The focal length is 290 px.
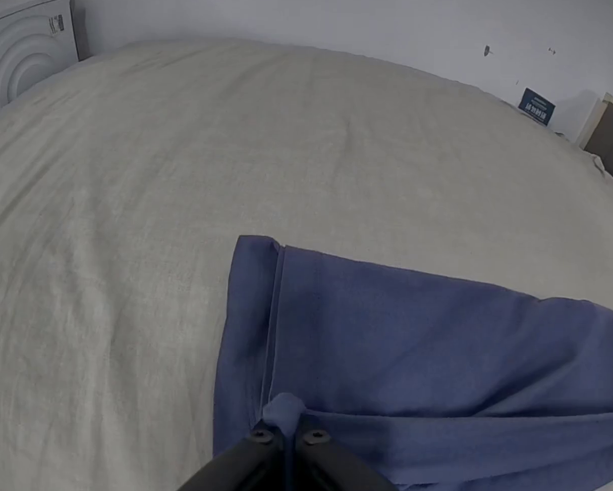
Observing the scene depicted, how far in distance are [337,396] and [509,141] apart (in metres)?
0.570

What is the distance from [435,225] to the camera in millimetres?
217

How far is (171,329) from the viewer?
0.428ft

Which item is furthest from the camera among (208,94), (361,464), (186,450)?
(208,94)

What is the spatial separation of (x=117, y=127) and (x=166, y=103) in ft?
0.246

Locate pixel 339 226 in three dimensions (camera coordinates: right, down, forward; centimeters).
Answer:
(2.3, -1.3, 19.8)

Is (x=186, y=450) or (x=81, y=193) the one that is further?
(x=81, y=193)

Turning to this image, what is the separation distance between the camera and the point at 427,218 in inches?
8.72

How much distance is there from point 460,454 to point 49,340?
22.7cm

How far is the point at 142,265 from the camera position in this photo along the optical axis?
154 millimetres

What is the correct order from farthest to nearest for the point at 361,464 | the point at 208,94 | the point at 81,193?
1. the point at 208,94
2. the point at 81,193
3. the point at 361,464

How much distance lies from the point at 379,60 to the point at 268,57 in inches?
17.16

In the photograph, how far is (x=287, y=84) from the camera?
0.396m

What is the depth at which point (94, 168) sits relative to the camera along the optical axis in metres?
0.217

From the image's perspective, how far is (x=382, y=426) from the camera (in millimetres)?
109

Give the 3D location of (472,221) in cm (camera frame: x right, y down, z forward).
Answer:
(14.9, -2.6, 23.3)

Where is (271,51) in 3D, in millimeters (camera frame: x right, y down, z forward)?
(-82, -514, 647)

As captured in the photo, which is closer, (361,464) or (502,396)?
(361,464)

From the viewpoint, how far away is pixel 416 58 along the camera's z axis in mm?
876

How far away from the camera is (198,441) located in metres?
0.097

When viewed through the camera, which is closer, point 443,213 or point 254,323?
point 254,323

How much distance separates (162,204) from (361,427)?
0.625 ft

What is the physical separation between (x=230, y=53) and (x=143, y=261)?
645 millimetres
